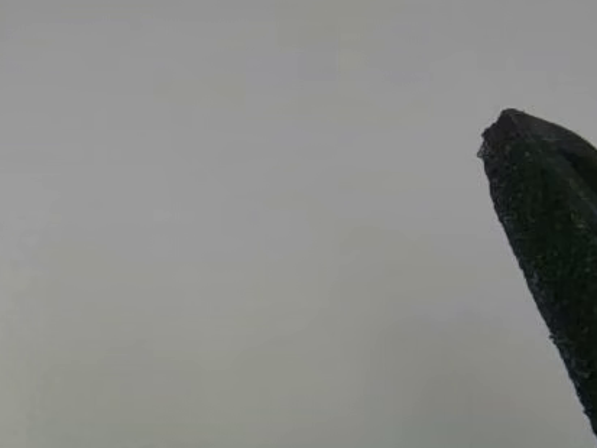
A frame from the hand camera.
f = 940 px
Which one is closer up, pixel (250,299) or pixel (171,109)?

Pixel (250,299).

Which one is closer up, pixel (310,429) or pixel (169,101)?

Pixel (310,429).

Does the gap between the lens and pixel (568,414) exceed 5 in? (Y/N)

Y.

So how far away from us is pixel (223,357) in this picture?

10.1 in.

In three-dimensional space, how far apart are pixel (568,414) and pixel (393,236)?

2.7 in.

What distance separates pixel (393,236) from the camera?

11.5 in.

